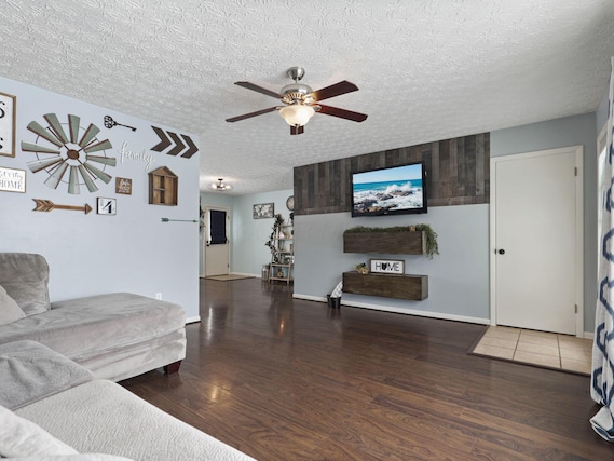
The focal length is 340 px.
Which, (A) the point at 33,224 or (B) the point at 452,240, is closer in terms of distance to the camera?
(A) the point at 33,224

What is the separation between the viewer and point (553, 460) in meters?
1.69

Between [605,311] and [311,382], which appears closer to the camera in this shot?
[605,311]

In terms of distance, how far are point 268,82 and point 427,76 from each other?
1283 mm

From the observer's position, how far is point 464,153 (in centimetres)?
436

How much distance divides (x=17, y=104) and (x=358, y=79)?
112 inches

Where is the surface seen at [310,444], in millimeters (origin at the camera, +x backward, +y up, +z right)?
(-1789, -1119, 16)

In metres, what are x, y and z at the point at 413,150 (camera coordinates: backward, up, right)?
(-4.77, 1.11, 1.49)

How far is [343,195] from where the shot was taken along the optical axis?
5.49 meters

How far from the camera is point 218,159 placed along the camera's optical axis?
17.9ft

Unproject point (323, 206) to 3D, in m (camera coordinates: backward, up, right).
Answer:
(-5.74, 0.40, 0.27)

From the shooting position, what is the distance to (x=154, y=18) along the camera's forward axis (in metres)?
2.00

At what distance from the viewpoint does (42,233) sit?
2983 mm

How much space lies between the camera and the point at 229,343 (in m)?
3.42

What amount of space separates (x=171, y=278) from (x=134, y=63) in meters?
2.33

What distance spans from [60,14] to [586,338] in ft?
17.1

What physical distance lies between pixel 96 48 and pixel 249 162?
3401 millimetres

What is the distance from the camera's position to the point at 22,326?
82.7 inches

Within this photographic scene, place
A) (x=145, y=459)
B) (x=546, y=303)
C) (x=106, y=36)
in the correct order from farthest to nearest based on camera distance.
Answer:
(x=546, y=303) → (x=106, y=36) → (x=145, y=459)

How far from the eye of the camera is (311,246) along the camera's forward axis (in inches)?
232

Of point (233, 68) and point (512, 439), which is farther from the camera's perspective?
point (233, 68)

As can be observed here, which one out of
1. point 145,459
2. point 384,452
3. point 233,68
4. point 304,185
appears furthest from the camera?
point 304,185

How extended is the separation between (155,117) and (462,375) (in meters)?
3.77
